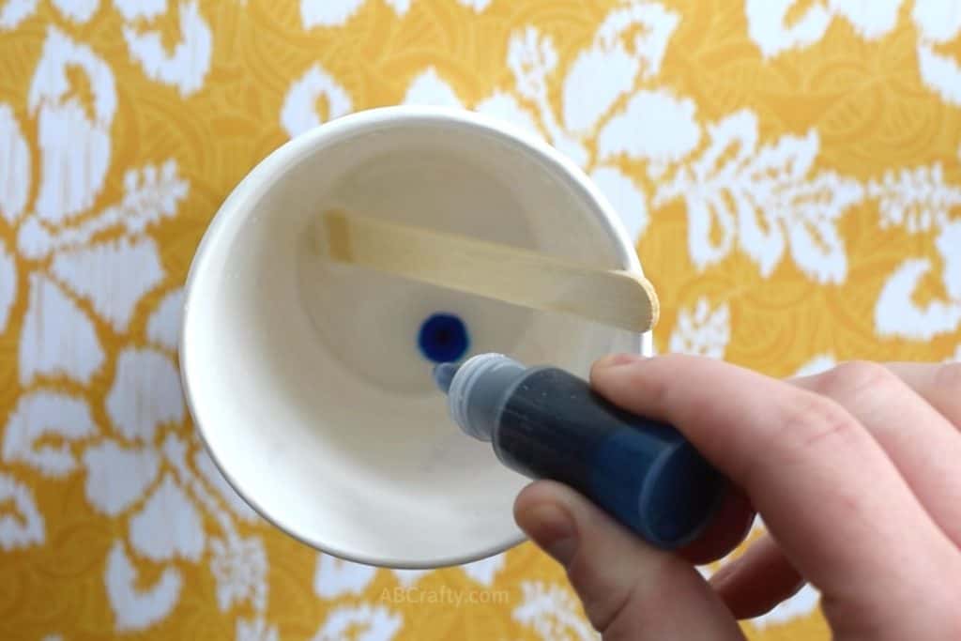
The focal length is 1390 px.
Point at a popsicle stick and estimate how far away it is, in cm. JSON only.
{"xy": [491, 271], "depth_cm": 28.4}
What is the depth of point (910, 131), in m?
0.333
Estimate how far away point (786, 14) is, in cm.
32.6
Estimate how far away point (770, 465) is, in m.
0.205
